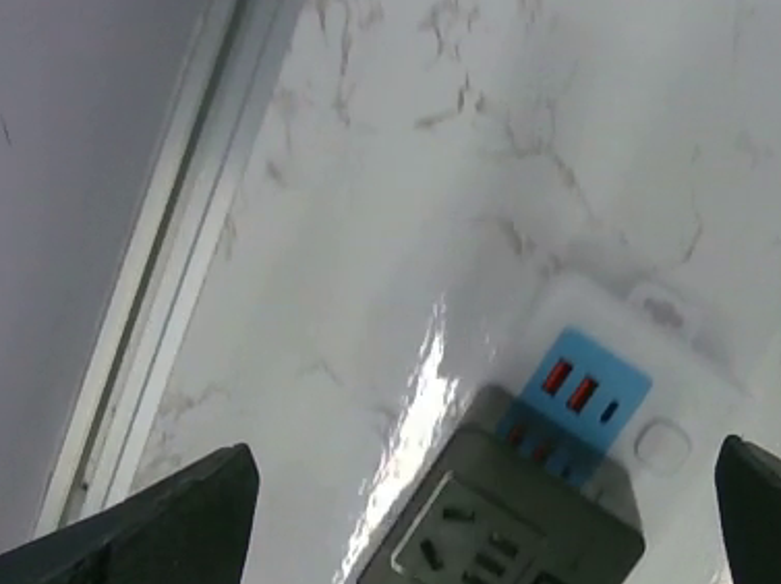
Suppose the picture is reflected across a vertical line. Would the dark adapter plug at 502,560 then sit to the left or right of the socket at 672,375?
right

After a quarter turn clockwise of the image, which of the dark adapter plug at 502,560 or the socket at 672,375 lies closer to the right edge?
the socket

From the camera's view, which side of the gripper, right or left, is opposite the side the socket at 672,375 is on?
left

